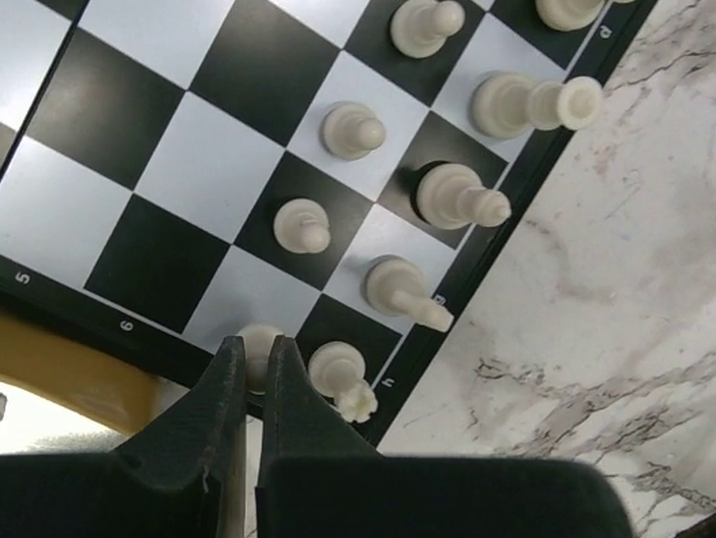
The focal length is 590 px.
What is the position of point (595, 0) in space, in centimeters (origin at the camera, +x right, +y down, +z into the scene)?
(6.6, -7.5, 17.3)

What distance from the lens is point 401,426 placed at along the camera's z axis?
0.728ft

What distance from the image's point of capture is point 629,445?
256 millimetres

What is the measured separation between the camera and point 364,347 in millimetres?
191

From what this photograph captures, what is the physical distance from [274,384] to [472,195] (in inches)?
3.14

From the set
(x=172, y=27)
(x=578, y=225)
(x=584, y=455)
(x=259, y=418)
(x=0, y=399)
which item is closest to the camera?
(x=259, y=418)

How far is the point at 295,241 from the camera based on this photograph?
16.9 centimetres

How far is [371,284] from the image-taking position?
181 millimetres

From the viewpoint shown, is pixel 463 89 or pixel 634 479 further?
pixel 634 479

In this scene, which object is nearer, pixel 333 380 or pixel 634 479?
pixel 333 380

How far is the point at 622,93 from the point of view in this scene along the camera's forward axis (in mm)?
214

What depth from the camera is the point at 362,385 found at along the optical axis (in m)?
0.166

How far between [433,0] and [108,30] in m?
0.087

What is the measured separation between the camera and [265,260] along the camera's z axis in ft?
0.570

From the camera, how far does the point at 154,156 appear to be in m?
0.157

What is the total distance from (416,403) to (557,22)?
0.133m

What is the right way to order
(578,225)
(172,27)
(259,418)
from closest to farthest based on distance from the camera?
(259,418)
(172,27)
(578,225)

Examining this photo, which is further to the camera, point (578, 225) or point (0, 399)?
point (578, 225)

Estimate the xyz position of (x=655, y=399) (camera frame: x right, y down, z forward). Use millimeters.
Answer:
(120, 53, 253)

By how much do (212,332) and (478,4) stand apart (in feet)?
0.402

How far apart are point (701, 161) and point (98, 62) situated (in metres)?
0.210

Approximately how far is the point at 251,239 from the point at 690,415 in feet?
0.669

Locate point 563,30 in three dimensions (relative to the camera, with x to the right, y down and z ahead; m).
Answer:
(0.059, -0.069, 0.180)
